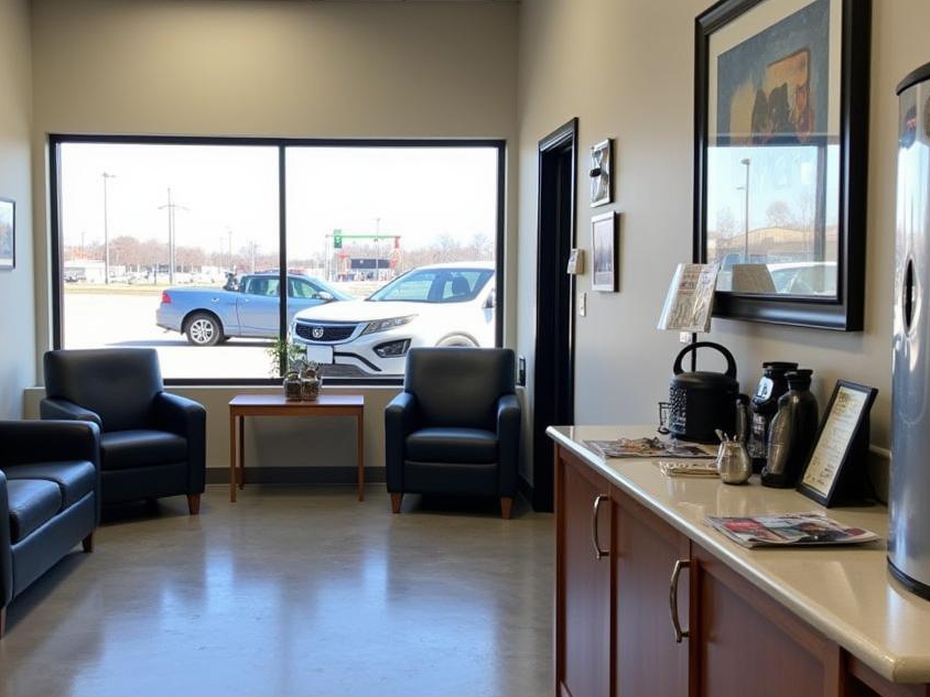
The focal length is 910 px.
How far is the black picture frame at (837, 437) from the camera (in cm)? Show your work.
Opposite edges: (841, 380), (837, 506)
Actual size ~ 24.5 cm
Size in the image = sqrt((841 - 837)**2 + (506 - 380)**2) = 126 px
Distance = focal length * actual size / size in the image = 910 * 24.5 / 126 = 176.9 cm
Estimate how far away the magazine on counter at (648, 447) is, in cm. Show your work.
Opposite edges: (586, 447), (711, 448)
Actual size ~ 32.4 cm
Size in the image = sqrt((711 - 586)**2 + (448 - 447)**2) = 125 px
Distance = focal length * actual size / size in the image = 910 * 32.4 / 125 = 235.9 cm
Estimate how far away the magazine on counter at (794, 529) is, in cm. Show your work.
Opposite edges: (718, 530), (872, 531)
Actual size ~ 26.1 cm
Size in the image = sqrt((872 - 718)**2 + (531 - 530)**2) = 154 px
Distance = focal length * actual size / size in the image = 910 * 26.1 / 154 = 154.2 cm
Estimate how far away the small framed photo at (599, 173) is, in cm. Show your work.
Opposite edges: (601, 141), (601, 207)
Actual size ~ 27.8 cm
Size in the image = 207 - 141 = 66 px
Distance = focal length * actual size / size in the image = 910 * 27.8 / 66 = 383.3 cm
